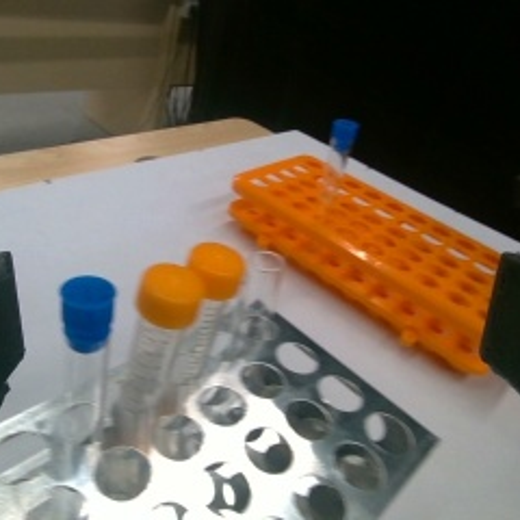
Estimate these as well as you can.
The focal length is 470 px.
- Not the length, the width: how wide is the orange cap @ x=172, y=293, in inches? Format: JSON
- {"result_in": 0.8}
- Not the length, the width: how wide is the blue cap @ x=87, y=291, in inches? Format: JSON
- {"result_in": 0.5}
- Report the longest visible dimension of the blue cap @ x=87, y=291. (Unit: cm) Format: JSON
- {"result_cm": 2.3}
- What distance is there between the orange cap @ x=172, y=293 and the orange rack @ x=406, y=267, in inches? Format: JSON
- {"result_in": 10.1}
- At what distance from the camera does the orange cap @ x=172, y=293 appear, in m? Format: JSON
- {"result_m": 0.144}
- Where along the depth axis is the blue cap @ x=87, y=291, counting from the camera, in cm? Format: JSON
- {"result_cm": 13.7}
